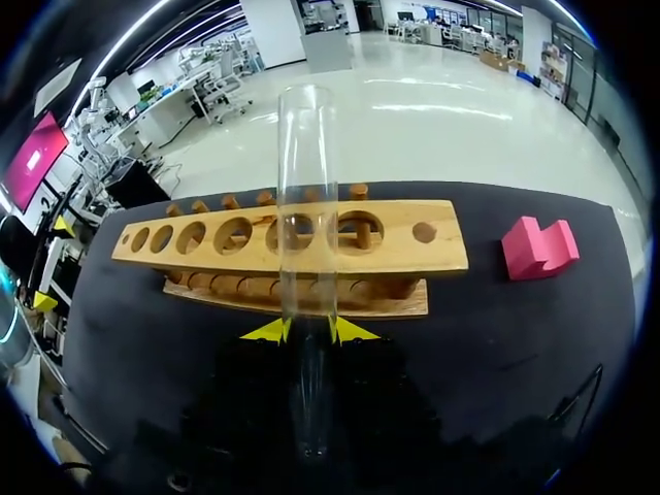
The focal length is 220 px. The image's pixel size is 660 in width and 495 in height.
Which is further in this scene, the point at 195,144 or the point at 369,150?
the point at 195,144

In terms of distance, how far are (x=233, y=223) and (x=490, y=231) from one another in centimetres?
20.9

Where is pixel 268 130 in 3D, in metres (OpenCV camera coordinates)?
(-0.479, -1.102, 1.963)

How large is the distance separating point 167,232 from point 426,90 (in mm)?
2979

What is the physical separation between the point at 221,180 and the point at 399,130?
1566 mm

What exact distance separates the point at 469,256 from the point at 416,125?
1.929m

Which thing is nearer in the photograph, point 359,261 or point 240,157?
point 359,261

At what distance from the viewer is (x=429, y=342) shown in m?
0.124

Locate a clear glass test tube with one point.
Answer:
[308,206]

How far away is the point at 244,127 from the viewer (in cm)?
213.7

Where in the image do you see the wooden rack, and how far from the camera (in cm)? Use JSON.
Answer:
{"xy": [413, 248], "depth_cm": 7.9}

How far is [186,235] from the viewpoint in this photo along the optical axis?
114 mm

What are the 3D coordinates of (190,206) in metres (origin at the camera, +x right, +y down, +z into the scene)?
(-0.161, -0.042, 0.243)

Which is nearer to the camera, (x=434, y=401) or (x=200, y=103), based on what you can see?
(x=434, y=401)

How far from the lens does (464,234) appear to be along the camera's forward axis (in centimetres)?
16.0

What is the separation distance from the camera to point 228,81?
2.125 m

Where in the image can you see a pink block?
[537,248]

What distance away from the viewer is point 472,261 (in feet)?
0.480

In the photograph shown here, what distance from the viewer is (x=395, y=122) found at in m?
1.660

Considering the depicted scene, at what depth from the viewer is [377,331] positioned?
13.7cm
